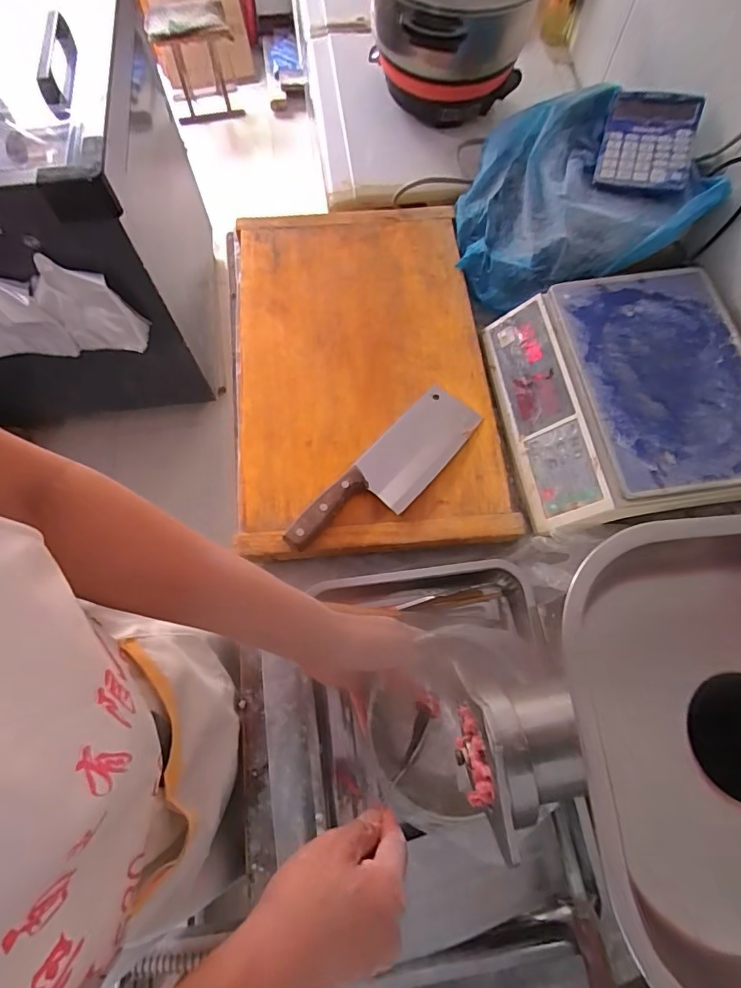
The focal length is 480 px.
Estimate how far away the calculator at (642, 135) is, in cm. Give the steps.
Endpoints: (661, 91), (640, 192)
True size ≈ 14.2 cm
Size in pixels = √((661 - 640)² + (192 - 91)²) = 103 px
Distance = focal length · true size / size in pixels = 480 · 14.2 / 103 = 66.2 cm
